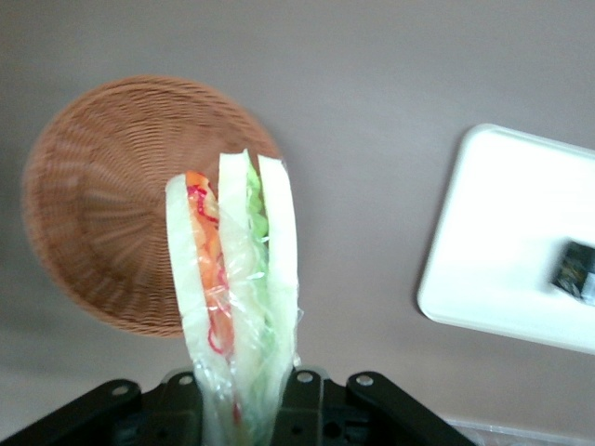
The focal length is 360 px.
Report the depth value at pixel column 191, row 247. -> Looks like 14.1 centimeters.
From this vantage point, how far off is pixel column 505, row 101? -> Around 45.6 centimeters.
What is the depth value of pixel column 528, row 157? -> Approximately 46.9 centimeters.
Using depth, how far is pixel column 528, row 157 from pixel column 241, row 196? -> ~45.6 centimeters
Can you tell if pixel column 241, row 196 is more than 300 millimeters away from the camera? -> no
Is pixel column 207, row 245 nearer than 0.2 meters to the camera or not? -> yes
